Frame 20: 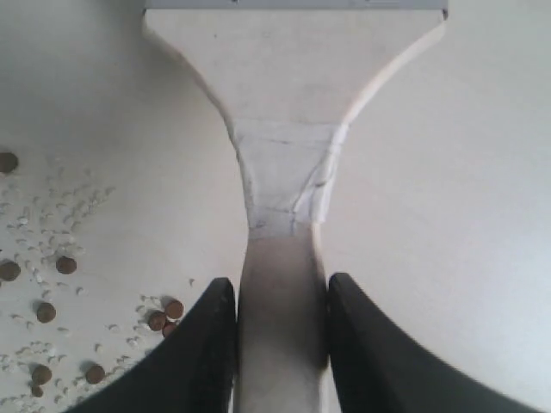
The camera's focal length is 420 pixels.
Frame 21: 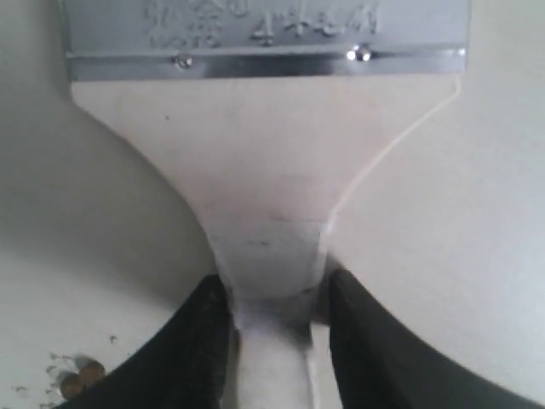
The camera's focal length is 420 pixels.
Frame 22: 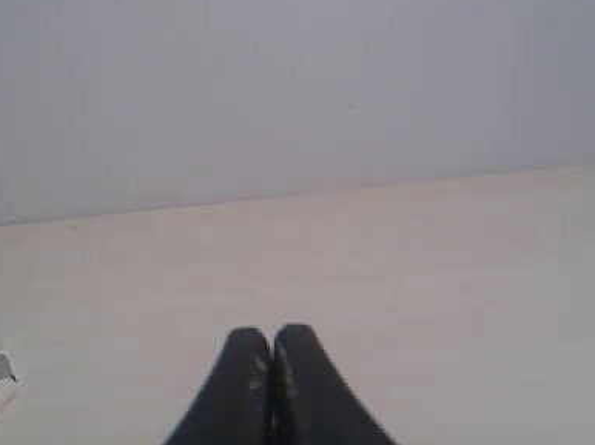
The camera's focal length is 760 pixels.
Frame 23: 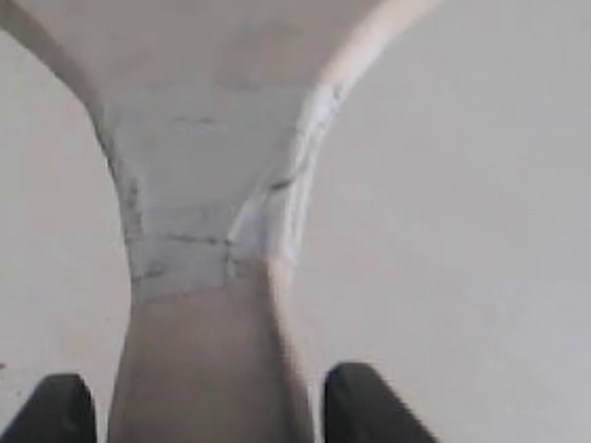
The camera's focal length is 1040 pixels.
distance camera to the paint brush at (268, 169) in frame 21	10.5 cm
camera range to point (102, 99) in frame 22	64.8 cm
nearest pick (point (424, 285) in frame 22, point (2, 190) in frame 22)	point (424, 285) in frame 22
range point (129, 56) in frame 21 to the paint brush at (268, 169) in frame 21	4.3 cm
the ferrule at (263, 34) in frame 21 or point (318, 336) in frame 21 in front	the ferrule at (263, 34) in frame 21
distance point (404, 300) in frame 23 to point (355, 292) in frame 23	1.1 cm
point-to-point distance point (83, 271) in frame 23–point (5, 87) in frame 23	4.4 cm
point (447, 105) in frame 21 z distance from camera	10.8 cm
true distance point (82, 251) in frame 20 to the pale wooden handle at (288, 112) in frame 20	12.2 cm
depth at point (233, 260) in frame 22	60.1 cm
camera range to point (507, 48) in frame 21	10.4 cm
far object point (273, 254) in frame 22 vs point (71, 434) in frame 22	point (273, 254) in frame 22
